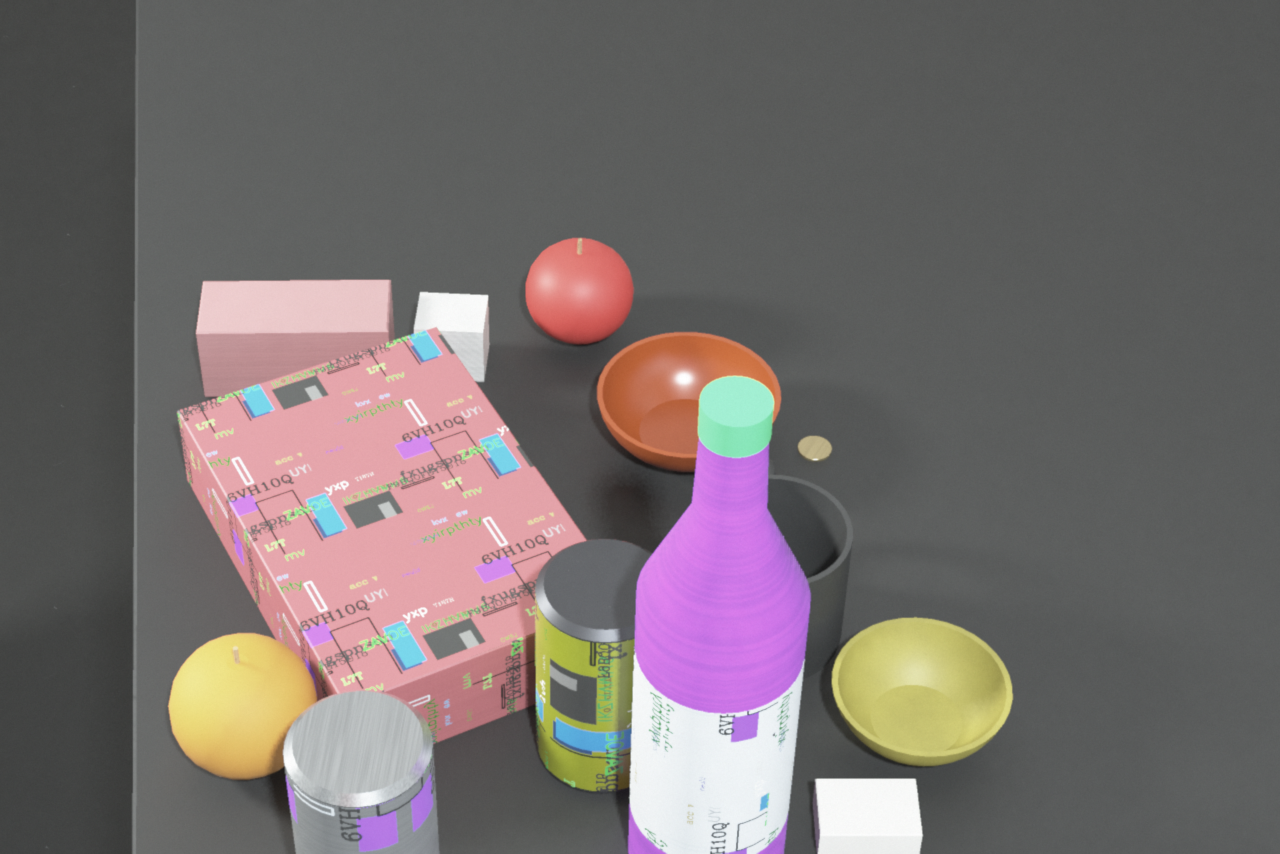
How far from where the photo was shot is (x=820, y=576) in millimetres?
1212

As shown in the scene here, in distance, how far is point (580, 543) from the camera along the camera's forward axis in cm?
116.1

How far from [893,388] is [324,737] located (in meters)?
0.484

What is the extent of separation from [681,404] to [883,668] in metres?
0.229

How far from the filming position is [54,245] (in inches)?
107.02

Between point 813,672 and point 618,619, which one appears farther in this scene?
point 813,672

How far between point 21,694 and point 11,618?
0.098 meters

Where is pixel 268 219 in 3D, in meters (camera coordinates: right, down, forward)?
(-0.235, -0.131, 1.525)

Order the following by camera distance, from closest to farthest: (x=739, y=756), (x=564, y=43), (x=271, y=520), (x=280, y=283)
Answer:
(x=739, y=756), (x=271, y=520), (x=280, y=283), (x=564, y=43)

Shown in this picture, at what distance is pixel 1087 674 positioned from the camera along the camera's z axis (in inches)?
49.95

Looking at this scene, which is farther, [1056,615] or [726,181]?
[726,181]

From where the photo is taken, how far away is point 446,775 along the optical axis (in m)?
1.211

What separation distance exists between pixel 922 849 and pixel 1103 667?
15.9 cm

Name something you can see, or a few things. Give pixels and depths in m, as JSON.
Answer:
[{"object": "block", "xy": [867, 816], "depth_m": 1.174}]

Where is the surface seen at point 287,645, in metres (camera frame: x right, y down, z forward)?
(-0.182, 0.113, 1.250)

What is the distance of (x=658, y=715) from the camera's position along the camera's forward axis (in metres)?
1.070

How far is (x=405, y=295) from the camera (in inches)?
58.08

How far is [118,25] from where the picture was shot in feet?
9.940
